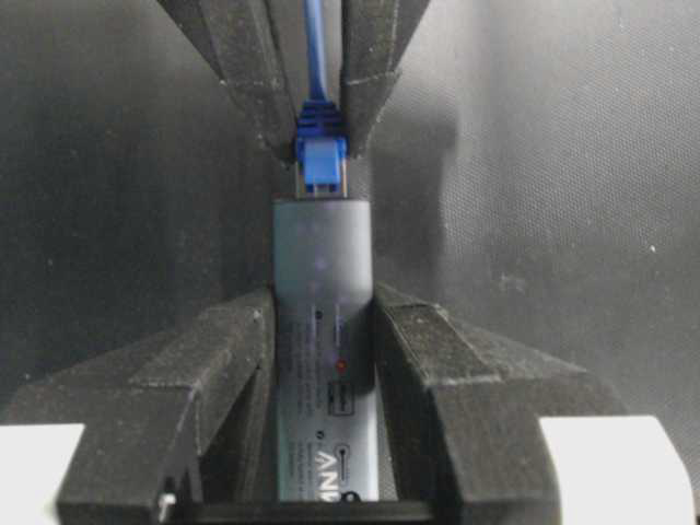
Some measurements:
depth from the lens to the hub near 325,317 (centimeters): 13.7
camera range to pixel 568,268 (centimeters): 14.8
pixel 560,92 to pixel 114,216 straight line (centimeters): 10.0
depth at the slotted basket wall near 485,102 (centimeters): slotted basket wall not visible
